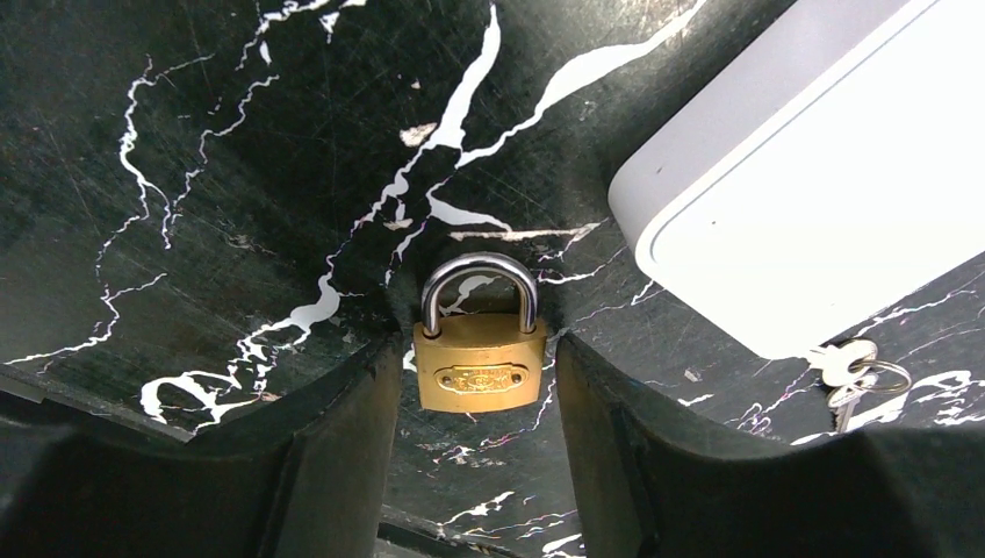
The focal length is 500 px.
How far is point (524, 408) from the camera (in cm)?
17.7
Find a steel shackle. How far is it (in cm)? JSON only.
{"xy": [494, 262], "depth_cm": 12.7}
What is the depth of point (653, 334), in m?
0.156
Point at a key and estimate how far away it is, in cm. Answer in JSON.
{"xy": [842, 400], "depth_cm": 18.5}
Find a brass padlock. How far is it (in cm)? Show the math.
Position in the image: (480, 355)
Opposite edges: (414, 332), (546, 332)
Span in the image = 546 - 414 = 132 px
Real span ~ 3.7 cm
Depth = focal length * real span / span in the image = 500 * 3.7 / 132 = 14.0 cm
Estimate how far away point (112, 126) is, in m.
0.100
